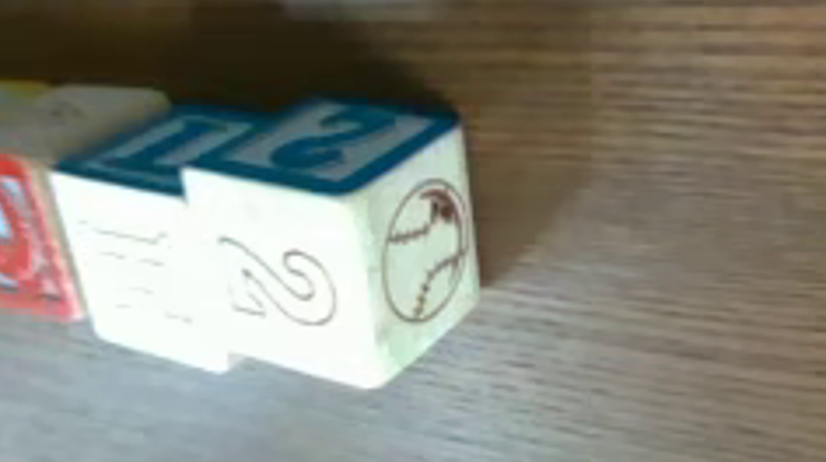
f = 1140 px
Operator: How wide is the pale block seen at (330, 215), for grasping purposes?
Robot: About 1.5 inches.
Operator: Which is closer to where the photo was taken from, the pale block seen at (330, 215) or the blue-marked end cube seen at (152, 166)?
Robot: The pale block.
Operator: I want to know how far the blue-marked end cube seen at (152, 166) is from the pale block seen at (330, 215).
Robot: About 1.6 inches.
